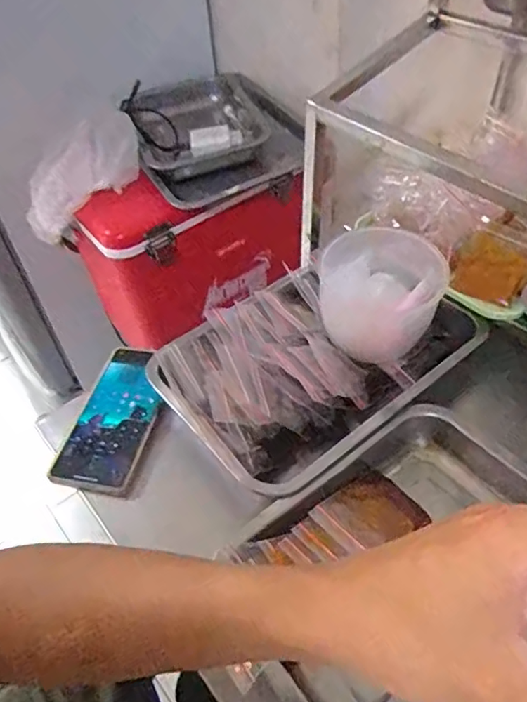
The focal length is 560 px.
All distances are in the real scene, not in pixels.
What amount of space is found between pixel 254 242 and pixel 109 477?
0.52 meters

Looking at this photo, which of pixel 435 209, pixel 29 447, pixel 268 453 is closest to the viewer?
pixel 268 453

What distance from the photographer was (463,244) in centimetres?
58.6

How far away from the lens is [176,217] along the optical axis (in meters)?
0.75

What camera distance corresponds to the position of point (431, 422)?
1.613ft

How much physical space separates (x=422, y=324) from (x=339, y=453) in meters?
0.16

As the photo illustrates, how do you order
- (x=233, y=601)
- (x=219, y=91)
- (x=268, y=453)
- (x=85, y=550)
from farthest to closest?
(x=219, y=91)
(x=268, y=453)
(x=85, y=550)
(x=233, y=601)

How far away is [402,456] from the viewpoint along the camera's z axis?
0.50 meters

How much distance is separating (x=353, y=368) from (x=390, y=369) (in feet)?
0.14

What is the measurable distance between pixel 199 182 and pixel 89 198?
6.19 inches

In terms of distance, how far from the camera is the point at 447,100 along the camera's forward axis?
768 mm

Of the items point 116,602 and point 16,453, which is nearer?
point 116,602

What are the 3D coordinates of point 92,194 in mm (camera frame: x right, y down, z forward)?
(-240, -219, 779)

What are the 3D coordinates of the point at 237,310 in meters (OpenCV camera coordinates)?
(-0.027, -0.043, 0.589)

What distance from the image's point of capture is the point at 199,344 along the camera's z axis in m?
0.57

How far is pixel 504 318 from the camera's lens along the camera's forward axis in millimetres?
540

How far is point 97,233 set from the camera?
30.68 inches

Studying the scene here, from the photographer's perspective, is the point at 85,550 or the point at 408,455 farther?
the point at 408,455

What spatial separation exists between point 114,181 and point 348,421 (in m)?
0.50

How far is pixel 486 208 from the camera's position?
0.60 m

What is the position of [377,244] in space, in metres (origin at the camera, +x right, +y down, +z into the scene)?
(0.115, -0.107, 0.558)

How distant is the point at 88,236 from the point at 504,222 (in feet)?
1.74

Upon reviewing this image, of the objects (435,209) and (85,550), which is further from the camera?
(435,209)
